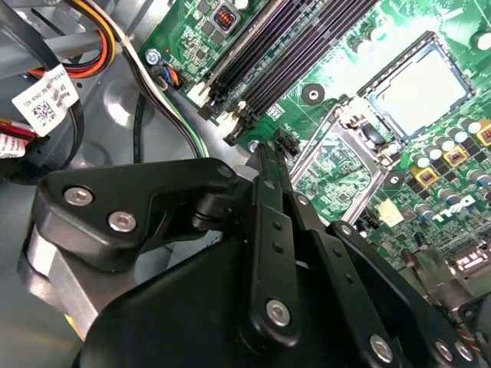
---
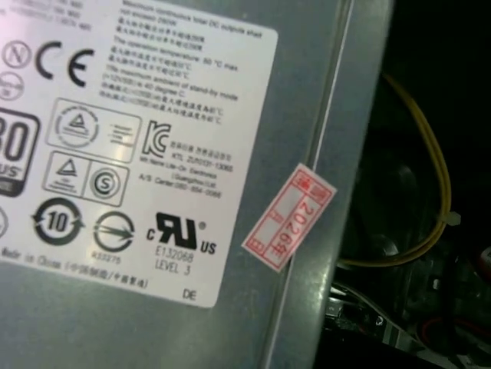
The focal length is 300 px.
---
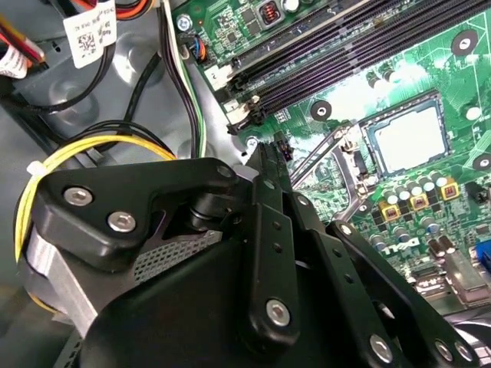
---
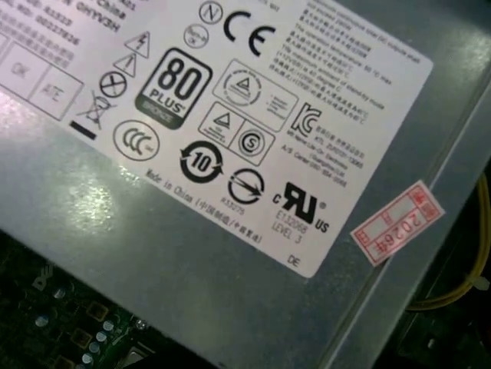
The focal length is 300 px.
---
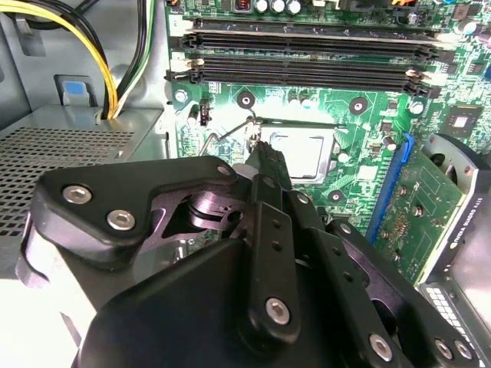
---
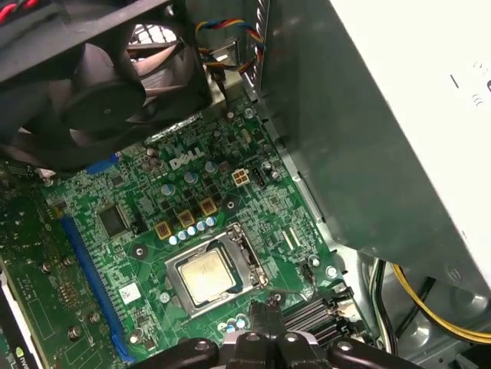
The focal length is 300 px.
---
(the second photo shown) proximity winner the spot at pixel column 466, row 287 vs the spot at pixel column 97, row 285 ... The spot at pixel column 97, row 285.
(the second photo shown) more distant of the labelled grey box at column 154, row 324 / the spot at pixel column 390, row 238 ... The spot at pixel column 390, row 238.
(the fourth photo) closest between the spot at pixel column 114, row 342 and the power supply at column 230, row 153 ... The power supply at column 230, row 153.
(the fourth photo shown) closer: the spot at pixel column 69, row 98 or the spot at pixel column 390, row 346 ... The spot at pixel column 69, row 98.
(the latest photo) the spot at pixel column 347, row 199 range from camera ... 16.1 cm.
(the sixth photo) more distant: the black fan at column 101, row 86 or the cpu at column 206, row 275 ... The cpu.
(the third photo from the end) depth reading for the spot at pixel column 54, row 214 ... 4.9 cm.
